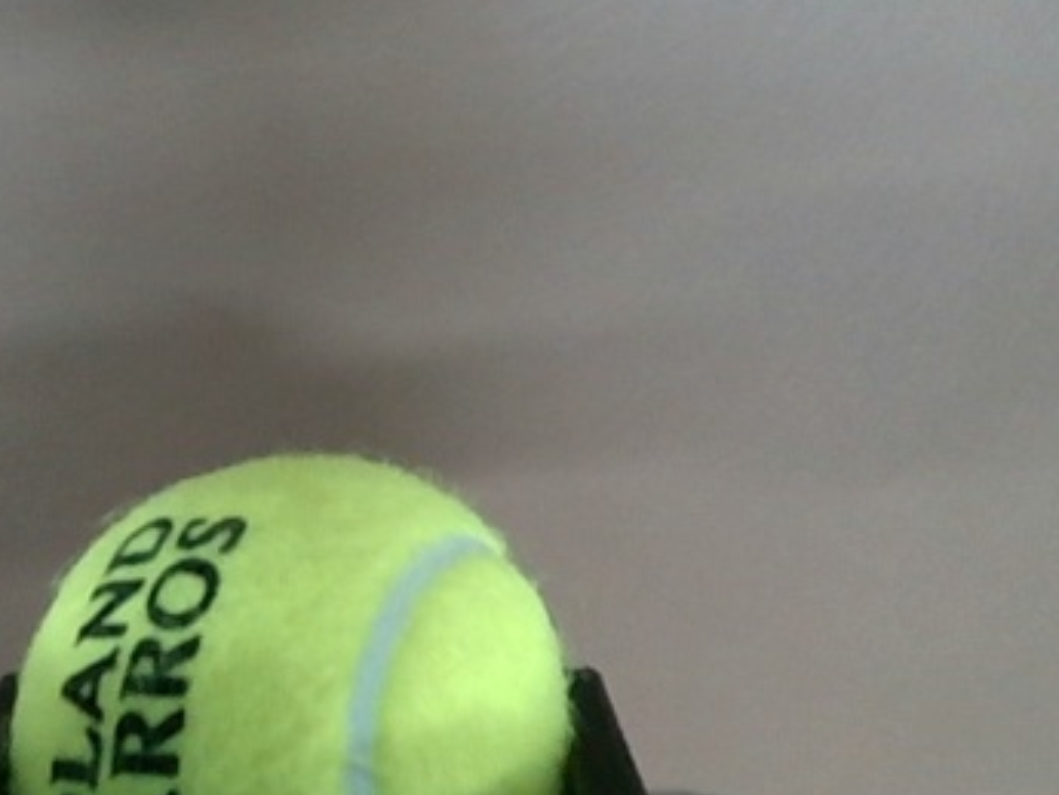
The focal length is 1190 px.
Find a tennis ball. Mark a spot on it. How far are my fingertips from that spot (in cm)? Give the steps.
Where the fingertips would meet: pixel (299, 719), depth ~ 16.4 cm
Tennis ball: pixel (293, 713), depth ~ 11.9 cm
Ahead = object depth - fingertip depth = 11.9 - 16.4 = -4.5 cm
Right of the fingertips ~ 0.2 cm
Down from the fingertips ~ -1.7 cm
Distance = sqrt(ahead**2 + right**2 + down**2) = sqrt((-4.5)**2 + 0.2**2 + (-1.7)**2) = 4.8 cm
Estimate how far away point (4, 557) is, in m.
0.28
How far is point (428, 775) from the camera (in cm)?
12.0
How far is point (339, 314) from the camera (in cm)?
26.0
